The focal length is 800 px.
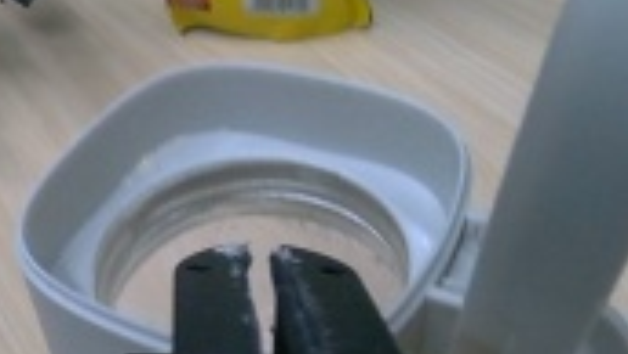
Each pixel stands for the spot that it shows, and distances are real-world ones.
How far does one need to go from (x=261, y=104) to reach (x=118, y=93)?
7.69 inches

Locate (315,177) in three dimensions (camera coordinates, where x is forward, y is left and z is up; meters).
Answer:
(0.170, 0.000, 0.000)

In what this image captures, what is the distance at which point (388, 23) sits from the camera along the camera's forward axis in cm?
38.8

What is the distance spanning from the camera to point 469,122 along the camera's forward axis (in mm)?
329

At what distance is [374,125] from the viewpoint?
6.51 inches

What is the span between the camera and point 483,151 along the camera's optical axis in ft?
1.03

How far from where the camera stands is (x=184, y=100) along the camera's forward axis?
0.17 metres

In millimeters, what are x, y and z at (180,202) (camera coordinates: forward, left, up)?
(170, 29, -6)

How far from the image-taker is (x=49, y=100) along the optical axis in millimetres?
347

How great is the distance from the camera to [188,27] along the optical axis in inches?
15.20

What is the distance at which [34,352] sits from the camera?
0.787ft

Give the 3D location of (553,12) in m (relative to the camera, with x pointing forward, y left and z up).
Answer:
(0.392, -0.106, 0.073)

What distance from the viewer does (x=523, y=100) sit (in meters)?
0.34
